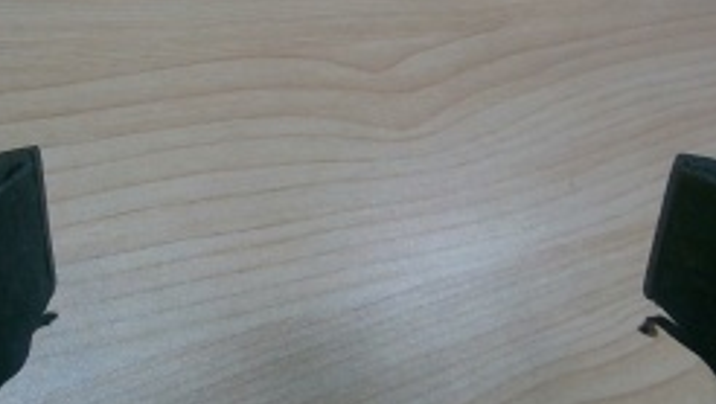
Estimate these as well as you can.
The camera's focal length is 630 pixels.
distance from camera to the spot at x=88, y=13? Answer: 18.4 centimetres
For the spot at x=545, y=114 and the spot at x=42, y=56, how much farther from the camera is the first? Answer: 3.9 centimetres
Please report the distance between the lens and the spot at x=400, y=175. Answer: 17.3 centimetres
Estimate the depth separation of the spot at x=502, y=53 relative to the spot at x=353, y=193. Answer: 5.8 centimetres
Roughly how far is the spot at x=400, y=175 from the spot at x=353, y=193 in the actual scene? Answer: 1.6 centimetres
How far into the scene is the spot at x=27, y=7, counting from the camera? Answer: 17.8 centimetres
